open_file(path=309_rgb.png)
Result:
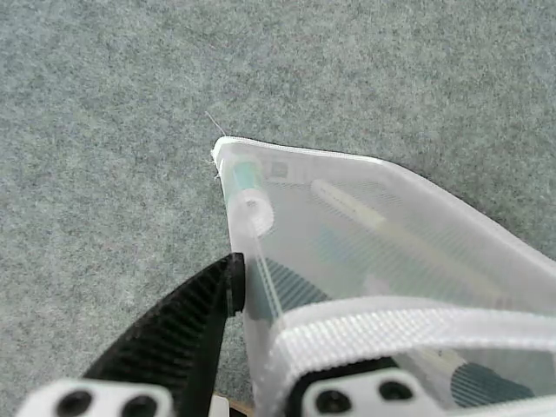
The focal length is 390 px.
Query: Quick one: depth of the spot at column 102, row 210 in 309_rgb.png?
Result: 10.3 inches
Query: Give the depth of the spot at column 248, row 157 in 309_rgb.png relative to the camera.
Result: 10.4 inches
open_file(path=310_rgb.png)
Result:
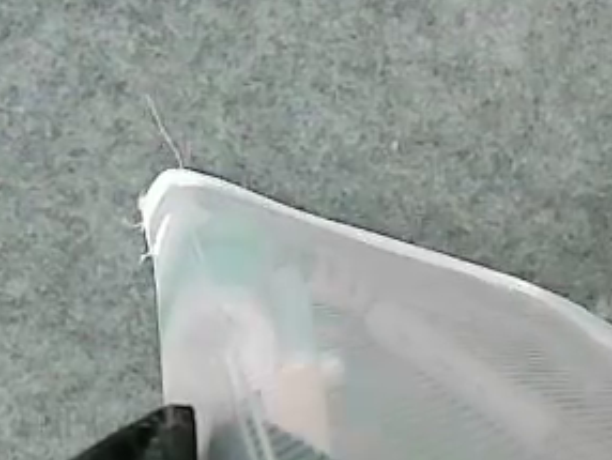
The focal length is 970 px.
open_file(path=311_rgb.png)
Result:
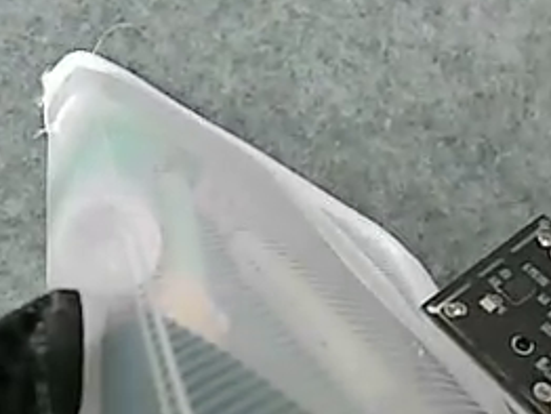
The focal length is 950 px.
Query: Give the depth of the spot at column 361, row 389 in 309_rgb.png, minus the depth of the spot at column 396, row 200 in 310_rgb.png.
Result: -8.5 inches
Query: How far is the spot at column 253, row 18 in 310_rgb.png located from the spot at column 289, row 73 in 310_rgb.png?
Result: 0.7 inches
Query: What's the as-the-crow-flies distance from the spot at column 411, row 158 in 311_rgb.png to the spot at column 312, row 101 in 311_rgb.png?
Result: 1.4 inches
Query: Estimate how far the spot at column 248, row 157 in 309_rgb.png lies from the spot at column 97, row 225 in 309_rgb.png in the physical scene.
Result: 4.3 inches
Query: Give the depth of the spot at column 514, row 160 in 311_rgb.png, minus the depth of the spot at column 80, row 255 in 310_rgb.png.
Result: 1.7 inches
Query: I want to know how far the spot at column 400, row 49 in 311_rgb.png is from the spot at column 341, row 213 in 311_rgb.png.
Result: 2.1 inches
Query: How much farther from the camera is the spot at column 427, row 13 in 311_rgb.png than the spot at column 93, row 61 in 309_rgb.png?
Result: 1.7 inches
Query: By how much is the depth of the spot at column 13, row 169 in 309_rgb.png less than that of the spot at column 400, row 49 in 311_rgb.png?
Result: 1.7 inches
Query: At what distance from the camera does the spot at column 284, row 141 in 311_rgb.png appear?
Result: 11.4 inches
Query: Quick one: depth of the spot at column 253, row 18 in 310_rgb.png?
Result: 11.1 inches
